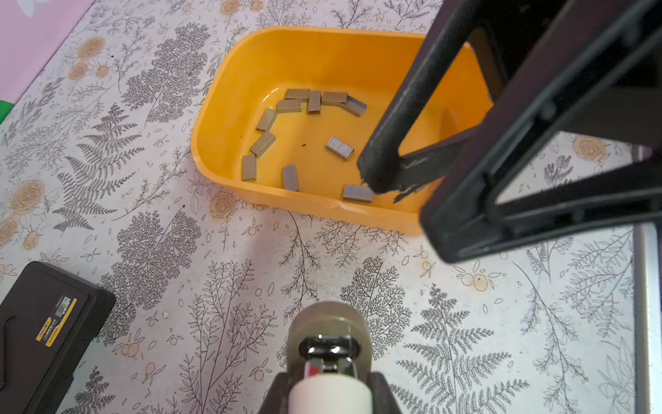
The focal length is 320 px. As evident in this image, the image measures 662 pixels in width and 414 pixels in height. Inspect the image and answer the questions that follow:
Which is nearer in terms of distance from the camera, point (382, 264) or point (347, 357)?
point (347, 357)

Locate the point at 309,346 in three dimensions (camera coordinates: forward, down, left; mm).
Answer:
(91, 38, 6)

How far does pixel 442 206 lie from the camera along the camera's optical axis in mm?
68

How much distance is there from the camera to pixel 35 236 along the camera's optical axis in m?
0.338

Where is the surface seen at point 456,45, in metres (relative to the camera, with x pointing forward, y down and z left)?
(0.106, -0.050, -0.042)

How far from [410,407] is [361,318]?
0.584 feet

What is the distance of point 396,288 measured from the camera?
0.265 meters

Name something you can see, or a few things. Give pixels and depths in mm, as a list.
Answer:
- yellow tray (229, 74): 307 mm

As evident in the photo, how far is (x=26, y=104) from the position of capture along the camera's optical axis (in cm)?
42.0

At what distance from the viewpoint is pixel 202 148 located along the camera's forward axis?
27.4 centimetres

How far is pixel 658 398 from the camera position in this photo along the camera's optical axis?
21.4 cm

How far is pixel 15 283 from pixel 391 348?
0.343 meters

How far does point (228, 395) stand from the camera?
253mm

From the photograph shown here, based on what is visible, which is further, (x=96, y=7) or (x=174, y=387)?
(x=96, y=7)

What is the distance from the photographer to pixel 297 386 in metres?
0.079

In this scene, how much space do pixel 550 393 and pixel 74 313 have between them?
15.03 inches

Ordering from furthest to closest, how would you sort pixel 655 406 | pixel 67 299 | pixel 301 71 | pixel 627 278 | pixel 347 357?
pixel 301 71, pixel 67 299, pixel 627 278, pixel 655 406, pixel 347 357

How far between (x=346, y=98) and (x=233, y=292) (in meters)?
0.215
